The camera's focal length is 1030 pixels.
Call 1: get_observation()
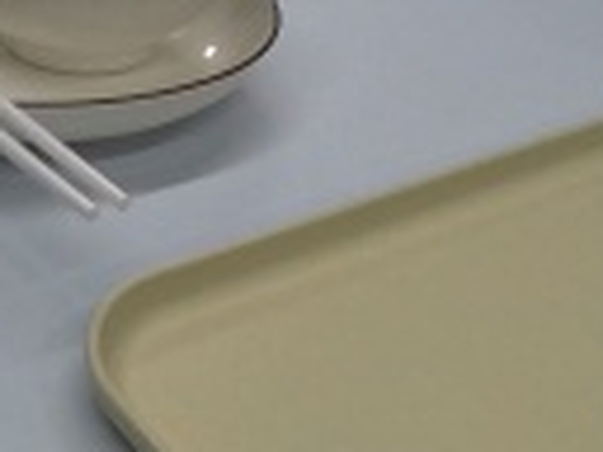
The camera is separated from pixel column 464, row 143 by 37.3 centimetres.
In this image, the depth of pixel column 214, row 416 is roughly 23.3 centimetres.
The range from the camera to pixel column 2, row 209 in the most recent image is 29.6 centimetres.
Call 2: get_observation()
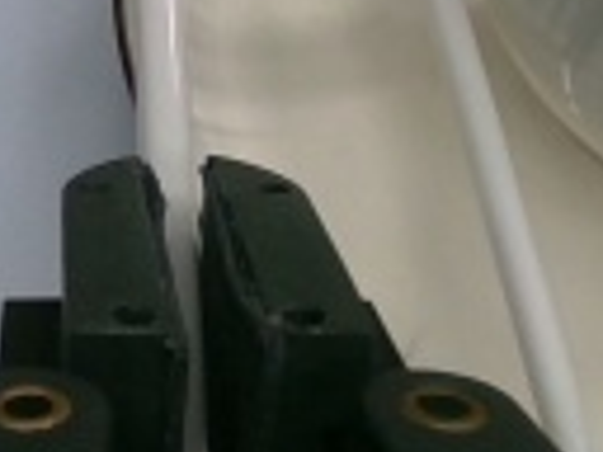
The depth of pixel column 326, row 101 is 19.6 centimetres.
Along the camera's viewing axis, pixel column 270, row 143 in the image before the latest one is 35.4 centimetres out.
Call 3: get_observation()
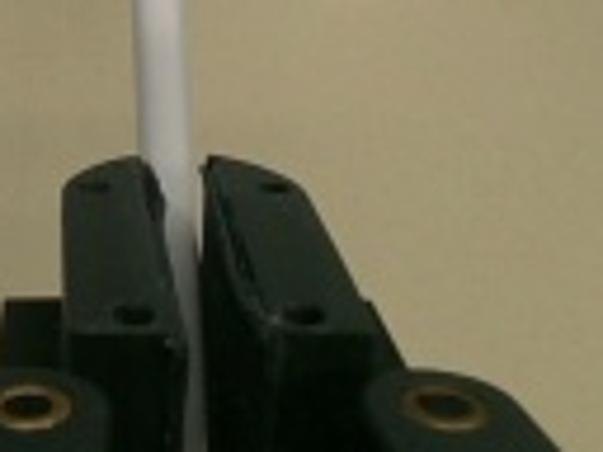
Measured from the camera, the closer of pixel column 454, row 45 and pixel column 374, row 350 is pixel column 374, row 350.
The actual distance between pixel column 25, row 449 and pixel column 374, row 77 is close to 17.8 centimetres.
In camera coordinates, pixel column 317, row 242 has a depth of 8.9 centimetres.
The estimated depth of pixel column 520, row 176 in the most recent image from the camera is 22.9 centimetres.
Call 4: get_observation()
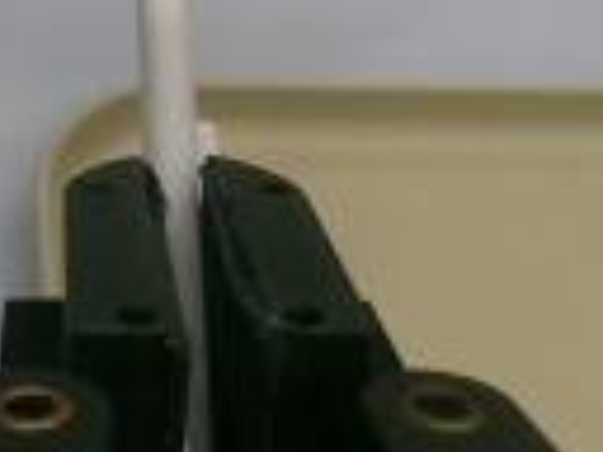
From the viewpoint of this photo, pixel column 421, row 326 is 22.3 centimetres away.
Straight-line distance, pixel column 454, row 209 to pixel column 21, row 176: 9.9 centimetres.
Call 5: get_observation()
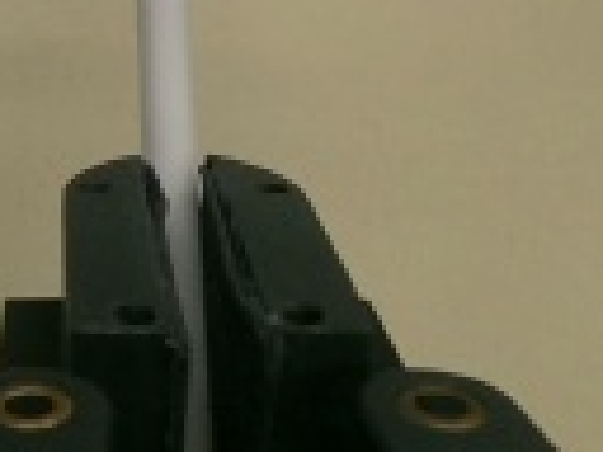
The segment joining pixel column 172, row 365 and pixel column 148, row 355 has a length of 0.2 centimetres.
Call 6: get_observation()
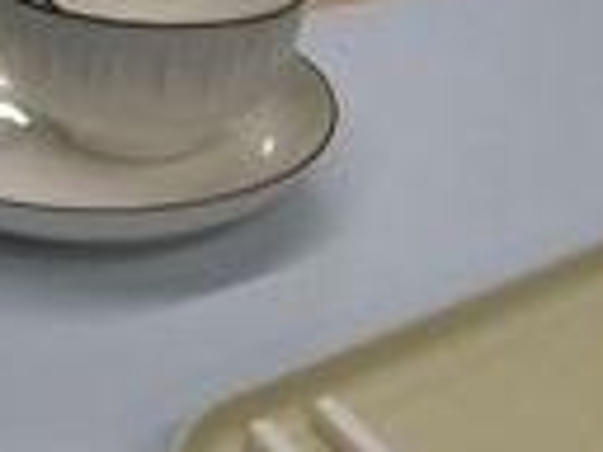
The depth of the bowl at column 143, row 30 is 31.1 centimetres.
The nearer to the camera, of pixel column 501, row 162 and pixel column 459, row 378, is pixel column 459, row 378.
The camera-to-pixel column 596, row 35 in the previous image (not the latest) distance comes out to 25.0 centimetres.
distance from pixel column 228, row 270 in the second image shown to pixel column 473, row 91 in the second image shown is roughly 12.3 centimetres
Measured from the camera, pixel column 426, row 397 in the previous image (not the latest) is 7.7 centimetres away.
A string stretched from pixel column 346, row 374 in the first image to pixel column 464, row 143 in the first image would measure 14.2 centimetres.
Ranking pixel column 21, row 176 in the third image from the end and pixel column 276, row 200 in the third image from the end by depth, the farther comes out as pixel column 21, row 176 in the third image from the end.
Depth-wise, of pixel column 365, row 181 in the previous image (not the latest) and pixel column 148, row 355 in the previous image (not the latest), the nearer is pixel column 148, row 355 in the previous image (not the latest).
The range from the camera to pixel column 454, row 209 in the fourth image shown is 24.6 centimetres.
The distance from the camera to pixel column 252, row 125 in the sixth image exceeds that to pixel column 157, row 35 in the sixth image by 8.0 centimetres.
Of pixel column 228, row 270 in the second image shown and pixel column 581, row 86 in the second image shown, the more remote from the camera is pixel column 581, row 86 in the second image shown.
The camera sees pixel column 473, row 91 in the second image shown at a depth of 19.9 centimetres.
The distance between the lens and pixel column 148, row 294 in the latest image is 31.5 centimetres.
